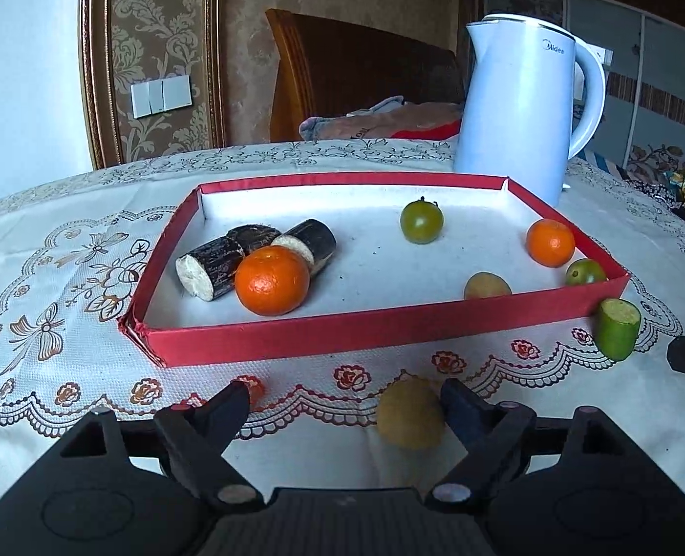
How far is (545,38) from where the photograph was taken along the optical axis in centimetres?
29.8

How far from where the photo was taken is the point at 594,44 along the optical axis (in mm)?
2225

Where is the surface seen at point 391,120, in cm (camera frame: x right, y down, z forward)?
(17.3, -56.8, 122.7)

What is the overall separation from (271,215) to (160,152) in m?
0.729

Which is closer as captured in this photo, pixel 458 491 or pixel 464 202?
pixel 458 491

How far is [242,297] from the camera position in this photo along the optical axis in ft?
0.656

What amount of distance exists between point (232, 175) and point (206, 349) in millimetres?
319

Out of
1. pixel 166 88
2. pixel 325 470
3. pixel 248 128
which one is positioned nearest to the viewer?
pixel 325 470

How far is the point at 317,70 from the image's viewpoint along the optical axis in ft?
3.702

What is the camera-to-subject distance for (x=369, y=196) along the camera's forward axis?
0.340m

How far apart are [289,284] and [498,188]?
27.1cm

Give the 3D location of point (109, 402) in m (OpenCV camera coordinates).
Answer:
(-0.121, 0.062, 0.153)

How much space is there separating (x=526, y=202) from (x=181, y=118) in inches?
35.11

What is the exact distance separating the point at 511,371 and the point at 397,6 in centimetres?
206.1

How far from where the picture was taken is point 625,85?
220.6cm

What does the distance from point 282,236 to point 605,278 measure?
0.226 meters

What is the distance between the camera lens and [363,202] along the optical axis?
34.1cm

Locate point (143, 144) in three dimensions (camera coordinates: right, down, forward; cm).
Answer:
(-50.9, -35.0, 79.7)

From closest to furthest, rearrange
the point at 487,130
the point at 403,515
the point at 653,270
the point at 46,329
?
1. the point at 403,515
2. the point at 46,329
3. the point at 653,270
4. the point at 487,130

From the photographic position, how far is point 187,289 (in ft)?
0.732

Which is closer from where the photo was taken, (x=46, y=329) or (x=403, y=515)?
(x=403, y=515)

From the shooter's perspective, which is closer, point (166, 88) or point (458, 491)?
point (458, 491)

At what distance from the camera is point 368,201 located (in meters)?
0.341
